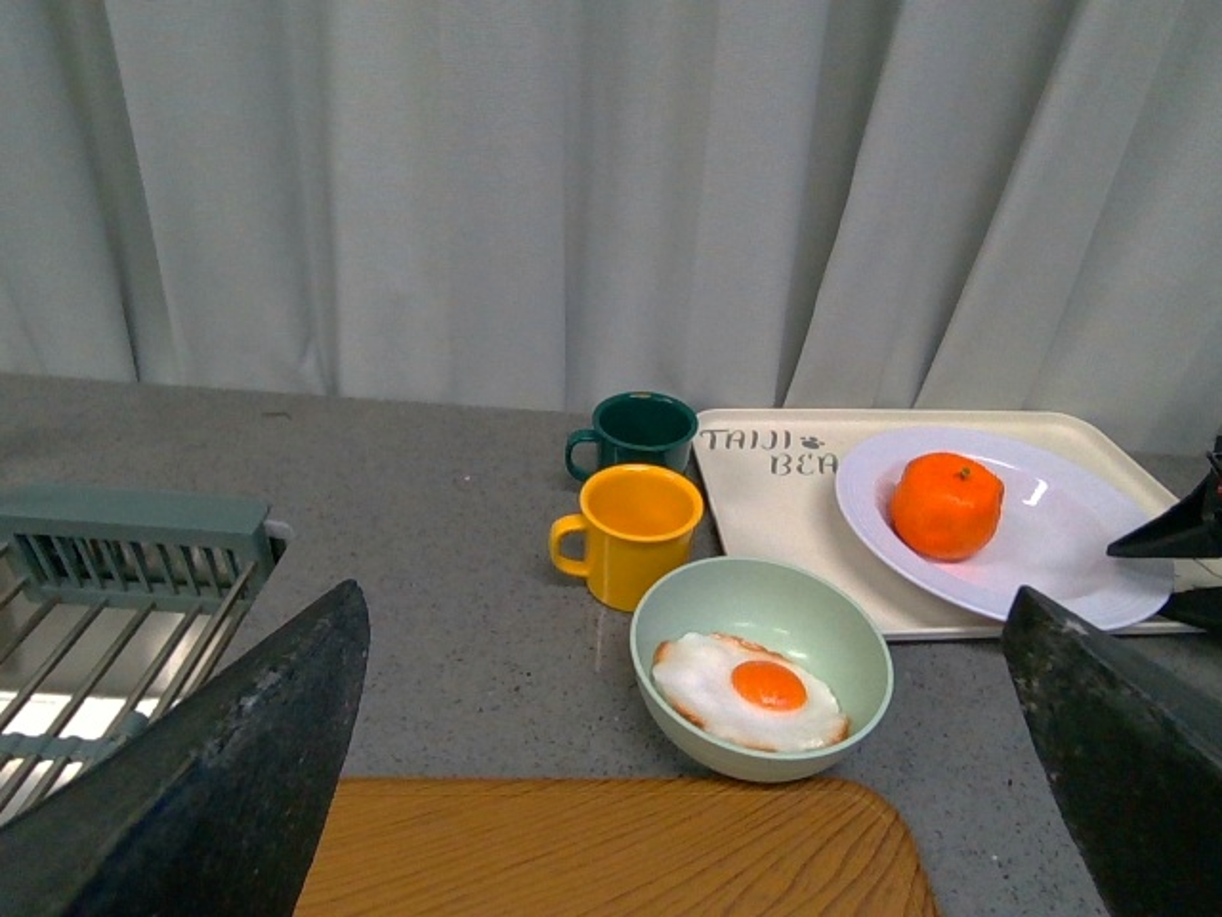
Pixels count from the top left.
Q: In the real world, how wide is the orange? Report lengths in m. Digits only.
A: 0.070
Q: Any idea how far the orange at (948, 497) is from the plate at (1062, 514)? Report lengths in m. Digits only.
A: 0.154
